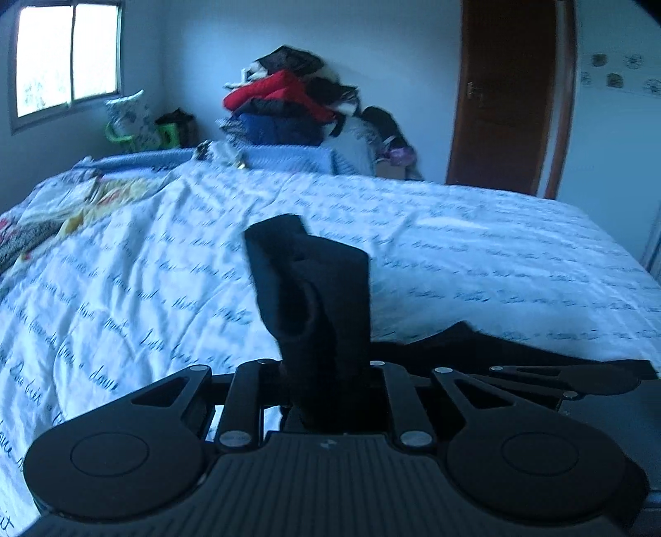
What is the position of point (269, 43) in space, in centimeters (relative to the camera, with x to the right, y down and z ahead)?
(-47.5, -193.0, 196.8)

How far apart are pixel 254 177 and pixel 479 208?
0.549 metres

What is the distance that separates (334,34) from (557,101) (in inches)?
74.61

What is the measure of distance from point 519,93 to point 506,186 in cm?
85.3

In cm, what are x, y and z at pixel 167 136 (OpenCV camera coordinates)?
(-130.3, -115.2, 207.7)

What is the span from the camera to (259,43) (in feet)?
6.474

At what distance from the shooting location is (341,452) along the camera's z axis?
5.5 centimetres

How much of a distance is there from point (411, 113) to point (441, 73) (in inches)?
17.50

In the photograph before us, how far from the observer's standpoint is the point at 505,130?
2041 millimetres

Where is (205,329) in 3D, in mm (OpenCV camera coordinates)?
(-126, 54, 300)

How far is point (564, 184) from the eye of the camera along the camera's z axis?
3.867 feet

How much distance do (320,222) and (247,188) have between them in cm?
25.0

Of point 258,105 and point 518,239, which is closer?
point 518,239

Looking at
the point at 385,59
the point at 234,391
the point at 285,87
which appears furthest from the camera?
the point at 385,59

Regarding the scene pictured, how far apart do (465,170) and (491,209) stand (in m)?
2.020

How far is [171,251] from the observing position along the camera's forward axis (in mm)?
426

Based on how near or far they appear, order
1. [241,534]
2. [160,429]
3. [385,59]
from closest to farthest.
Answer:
[241,534], [160,429], [385,59]

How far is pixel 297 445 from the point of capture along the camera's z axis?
0.185 ft

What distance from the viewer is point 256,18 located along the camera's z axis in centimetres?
183.8

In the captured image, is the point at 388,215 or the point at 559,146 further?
the point at 559,146

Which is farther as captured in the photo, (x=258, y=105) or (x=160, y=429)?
(x=258, y=105)

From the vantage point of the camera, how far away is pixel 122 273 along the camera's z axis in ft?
1.191

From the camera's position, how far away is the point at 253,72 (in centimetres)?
186.9
